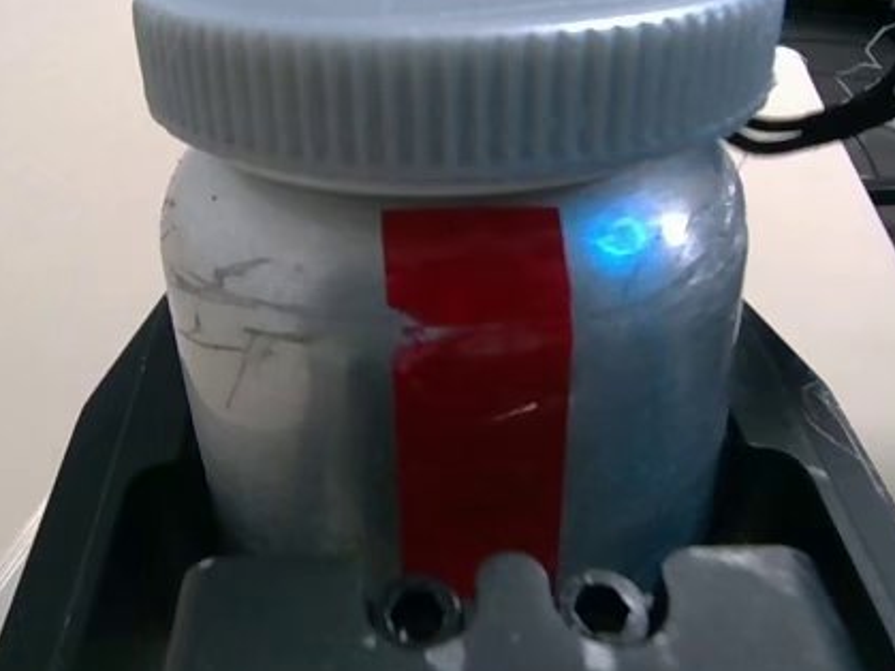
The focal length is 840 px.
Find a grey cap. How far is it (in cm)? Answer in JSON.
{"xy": [458, 37], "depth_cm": 6.0}
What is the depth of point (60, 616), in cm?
6.8
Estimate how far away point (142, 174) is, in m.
0.411
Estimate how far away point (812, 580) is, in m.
0.064
